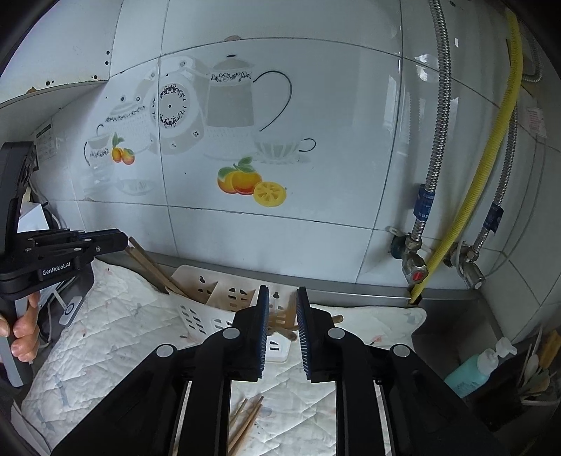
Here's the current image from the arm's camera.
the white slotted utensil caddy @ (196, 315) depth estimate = 0.292 metres.
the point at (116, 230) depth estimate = 0.178 metres.
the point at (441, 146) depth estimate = 0.180 metres.
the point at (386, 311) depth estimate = 0.333 metres.
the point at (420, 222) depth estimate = 0.241 metres.
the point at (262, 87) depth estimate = 0.218 metres.
